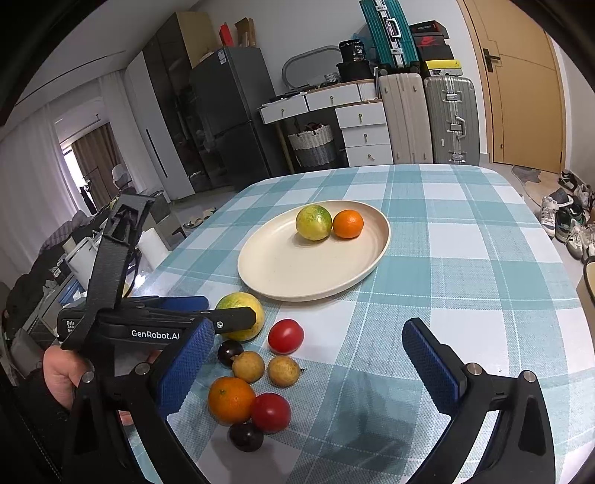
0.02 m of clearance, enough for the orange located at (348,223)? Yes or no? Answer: no
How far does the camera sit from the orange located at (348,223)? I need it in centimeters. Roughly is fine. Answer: The depth is 28 cm.
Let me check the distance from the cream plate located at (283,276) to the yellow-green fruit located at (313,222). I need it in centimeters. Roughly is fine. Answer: Straight line: 8 cm.
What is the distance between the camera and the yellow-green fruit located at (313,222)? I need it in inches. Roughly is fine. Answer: Maybe 11 in.
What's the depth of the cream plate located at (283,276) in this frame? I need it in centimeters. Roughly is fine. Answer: I'd estimate 28 cm.
